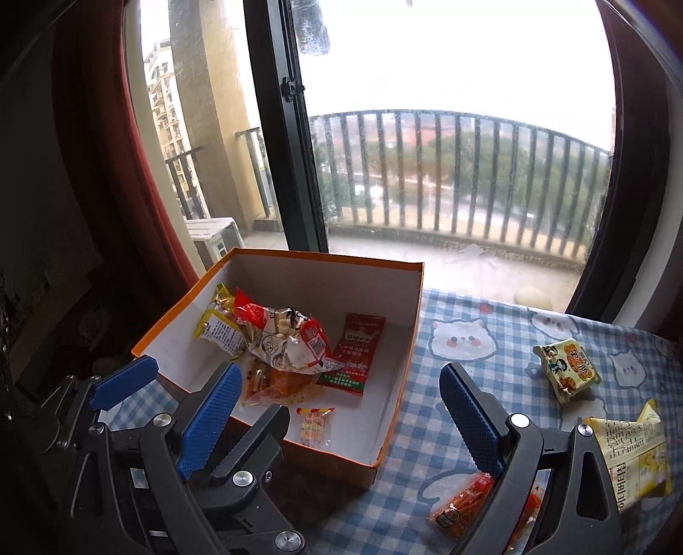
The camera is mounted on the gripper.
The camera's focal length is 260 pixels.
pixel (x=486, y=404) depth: 7.5 centimetres
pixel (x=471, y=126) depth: 39.3 centimetres
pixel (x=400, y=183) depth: 54.0 centimetres
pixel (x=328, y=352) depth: 30.3 centimetres
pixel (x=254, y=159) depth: 215.9 centimetres
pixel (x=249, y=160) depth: 216.3 centimetres
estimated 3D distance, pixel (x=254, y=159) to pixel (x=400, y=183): 212.2 centimetres
